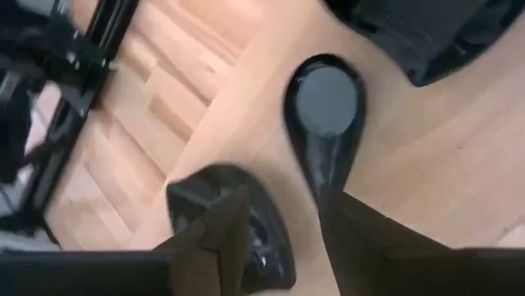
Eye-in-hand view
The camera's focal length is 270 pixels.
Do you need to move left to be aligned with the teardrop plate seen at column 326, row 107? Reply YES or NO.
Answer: NO.
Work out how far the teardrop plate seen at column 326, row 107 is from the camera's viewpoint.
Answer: From where the picture was taken, the teardrop plate seen at column 326, row 107 is about 159 mm away.
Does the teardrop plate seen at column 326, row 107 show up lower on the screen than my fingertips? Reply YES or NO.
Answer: NO.
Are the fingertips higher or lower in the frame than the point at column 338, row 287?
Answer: The fingertips are higher in the frame.
